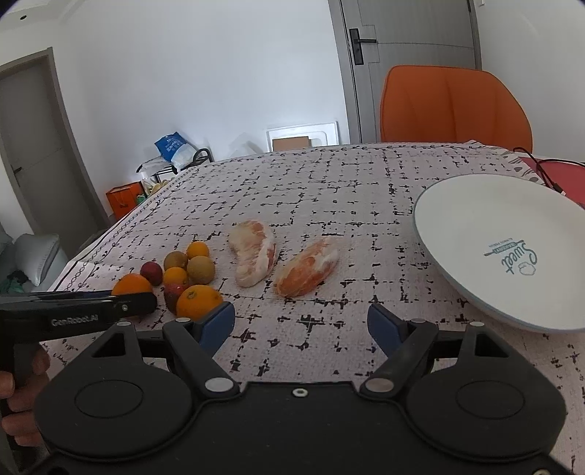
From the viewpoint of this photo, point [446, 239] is 0.21 m away.
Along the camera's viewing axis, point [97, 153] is 2.06 m out.
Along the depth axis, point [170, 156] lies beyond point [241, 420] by 1.68 m.
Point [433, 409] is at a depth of 0.04 m.
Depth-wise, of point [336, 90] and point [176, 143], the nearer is point [336, 90].
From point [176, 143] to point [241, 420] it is 2.08 m.
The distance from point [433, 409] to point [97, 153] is 3.03 m.
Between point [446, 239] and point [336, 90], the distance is 1.57 m.
